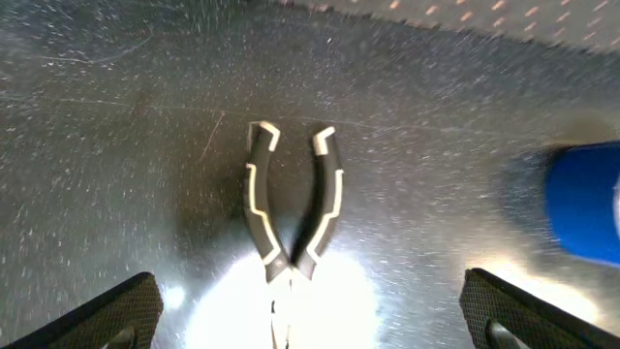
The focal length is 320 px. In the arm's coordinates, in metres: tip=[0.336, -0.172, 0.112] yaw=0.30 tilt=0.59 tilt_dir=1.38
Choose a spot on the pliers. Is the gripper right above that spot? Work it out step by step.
Pliers: at (289, 271)
Where the gripper would land: (269, 245)
Error right in the picture ≈ 0.012 m
Error up in the picture ≈ -0.017 m
Picture right, in the arm's axes = (cos(yaw), sin(yaw)) = (cos(0.30), sin(0.30)) = (0.955, 0.296)
Picture up, in the arm's axes = (-sin(yaw), cos(yaw)) = (-0.296, 0.955)
Move = error right · picture right + error up · picture up = 0.012 · (0.955, 0.296) + (-0.017) · (-0.296, 0.955) = (0.016, -0.013) m
New position = tip + move = (0.336, -0.172) + (0.016, -0.013) = (0.352, -0.185) m
Length of the move = √(0.016² + (-0.013)²) = 0.021 m
Lined up (within 0.02 m)? 0.021 ≥ 0.02, so no
